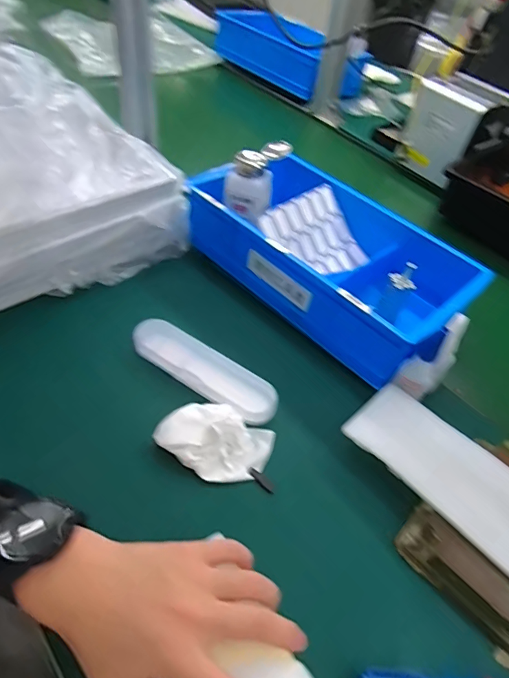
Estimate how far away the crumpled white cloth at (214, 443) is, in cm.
43.3
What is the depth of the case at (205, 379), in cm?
49.3
